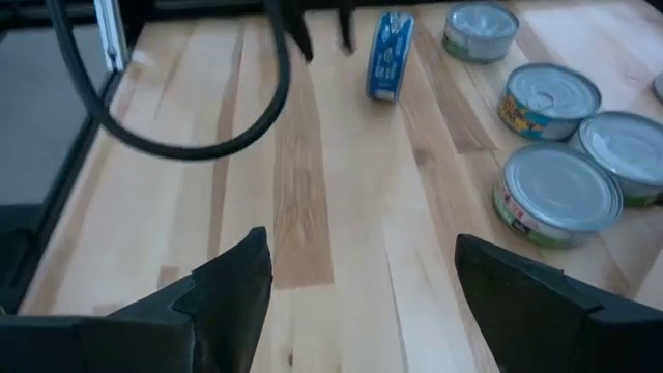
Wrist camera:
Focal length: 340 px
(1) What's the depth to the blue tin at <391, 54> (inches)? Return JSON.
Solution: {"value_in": 12.8}
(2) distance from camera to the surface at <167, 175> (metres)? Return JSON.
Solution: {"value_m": 0.320}
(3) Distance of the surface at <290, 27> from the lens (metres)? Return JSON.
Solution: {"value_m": 0.254}
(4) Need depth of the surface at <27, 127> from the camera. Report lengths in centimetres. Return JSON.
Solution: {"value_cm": 36.2}
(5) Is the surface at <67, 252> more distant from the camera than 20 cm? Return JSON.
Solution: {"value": true}
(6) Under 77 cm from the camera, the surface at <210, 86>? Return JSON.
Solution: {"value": true}
